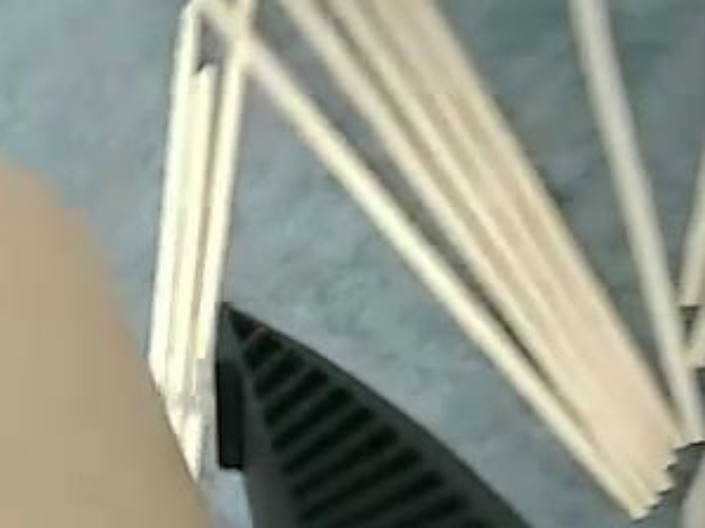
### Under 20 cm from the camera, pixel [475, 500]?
Yes

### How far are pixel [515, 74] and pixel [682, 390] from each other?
9.5 cm

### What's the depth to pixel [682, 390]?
30.4 cm

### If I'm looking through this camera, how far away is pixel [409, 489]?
10.3 cm

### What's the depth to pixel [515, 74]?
30.4 cm

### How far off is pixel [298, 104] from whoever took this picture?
30.9 cm

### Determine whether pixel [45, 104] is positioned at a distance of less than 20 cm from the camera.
No

